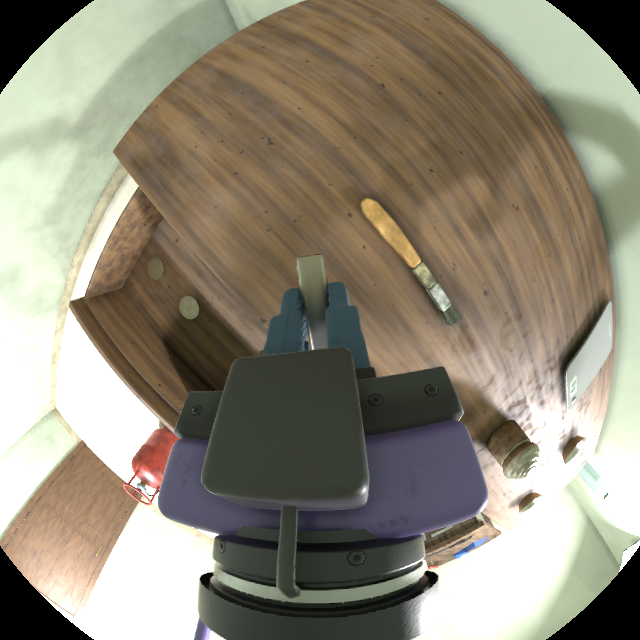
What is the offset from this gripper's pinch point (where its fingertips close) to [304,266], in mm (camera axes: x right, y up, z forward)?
(-8, 22, -13)

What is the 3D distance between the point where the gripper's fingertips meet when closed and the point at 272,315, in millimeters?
103

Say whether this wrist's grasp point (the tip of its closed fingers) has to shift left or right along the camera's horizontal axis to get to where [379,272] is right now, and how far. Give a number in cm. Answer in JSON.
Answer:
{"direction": "right", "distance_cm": 6.3}

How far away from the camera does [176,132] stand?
182 mm

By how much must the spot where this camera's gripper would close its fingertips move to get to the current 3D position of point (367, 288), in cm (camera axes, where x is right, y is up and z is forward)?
(5.1, 2.1, 8.1)

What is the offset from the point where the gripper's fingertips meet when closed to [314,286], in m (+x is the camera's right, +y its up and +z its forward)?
(-0.002, 0.009, -0.011)

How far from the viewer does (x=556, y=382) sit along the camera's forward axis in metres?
0.283

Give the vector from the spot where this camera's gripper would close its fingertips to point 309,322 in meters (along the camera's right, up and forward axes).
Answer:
(-0.005, -0.013, -0.005)

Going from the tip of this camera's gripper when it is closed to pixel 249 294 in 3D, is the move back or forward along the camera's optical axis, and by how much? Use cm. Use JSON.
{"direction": "forward", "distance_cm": 8.4}

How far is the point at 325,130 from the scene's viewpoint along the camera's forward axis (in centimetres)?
19.0

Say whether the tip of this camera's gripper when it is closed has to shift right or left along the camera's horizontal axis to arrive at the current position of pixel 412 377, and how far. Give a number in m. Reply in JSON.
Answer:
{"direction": "right", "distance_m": 0.031}

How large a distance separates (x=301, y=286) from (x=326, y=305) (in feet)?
0.065

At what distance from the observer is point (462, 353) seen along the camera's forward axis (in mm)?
261

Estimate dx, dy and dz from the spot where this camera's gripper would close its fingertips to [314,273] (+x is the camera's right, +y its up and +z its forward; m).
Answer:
(-0.002, 0.017, -0.013)

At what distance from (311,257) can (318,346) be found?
0.058 meters

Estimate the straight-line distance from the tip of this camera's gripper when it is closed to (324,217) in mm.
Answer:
108

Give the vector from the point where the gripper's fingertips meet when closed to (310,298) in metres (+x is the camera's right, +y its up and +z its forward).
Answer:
(-0.004, 0.002, -0.009)

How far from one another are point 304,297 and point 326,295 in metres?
0.014

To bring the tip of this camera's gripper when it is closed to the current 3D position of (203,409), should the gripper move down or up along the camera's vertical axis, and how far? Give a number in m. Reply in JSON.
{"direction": "down", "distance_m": 0.043}

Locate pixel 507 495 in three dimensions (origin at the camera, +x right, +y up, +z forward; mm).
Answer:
(565, -528, 406)
